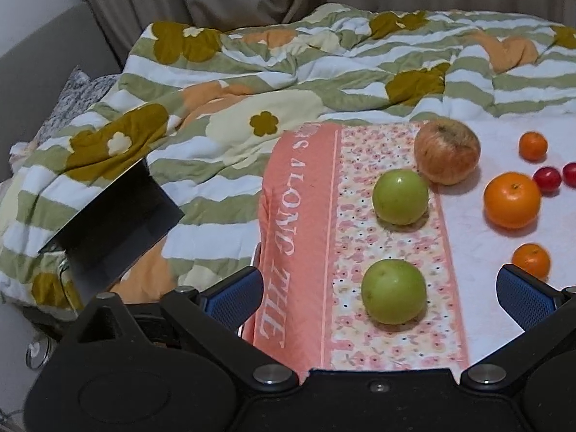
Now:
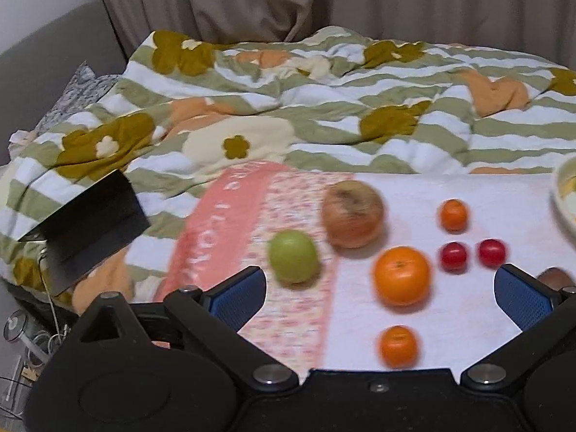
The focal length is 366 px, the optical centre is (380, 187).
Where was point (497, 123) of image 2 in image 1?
[514, 78]
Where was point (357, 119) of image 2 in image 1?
[382, 84]
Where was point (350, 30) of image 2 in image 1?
[348, 6]
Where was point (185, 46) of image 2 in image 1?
[187, 33]
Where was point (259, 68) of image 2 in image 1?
[268, 48]
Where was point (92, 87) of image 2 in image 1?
[89, 89]
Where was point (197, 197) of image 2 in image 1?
[230, 178]
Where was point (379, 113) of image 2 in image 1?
[402, 78]
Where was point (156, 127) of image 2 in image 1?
[170, 116]
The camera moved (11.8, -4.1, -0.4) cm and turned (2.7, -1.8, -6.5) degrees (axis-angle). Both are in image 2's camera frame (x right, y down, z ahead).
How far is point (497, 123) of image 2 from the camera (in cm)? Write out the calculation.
Match in image 1: (514, 78)
Lens distortion: too large to triangulate
Estimated depth ≈ 94.0 cm
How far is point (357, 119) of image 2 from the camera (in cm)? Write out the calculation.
Match in image 1: (382, 84)
Lens distortion: small
Without the rotation = (382, 84) rotated by (-2.7, 1.8, 6.5) degrees = (404, 104)
Parallax in x = 404 − 357 = 47 px
Pixels from centre = 404 − 380 = 24 px
Depth = (focal length × move right − pixels from centre × move ahead) ÷ parallax = (366 × 11.8 − 24 × (-0.4)) ÷ 47 = (4318.8 − (-9.6)) ÷ 47 = 4328.4 ÷ 47 = 92.1 cm
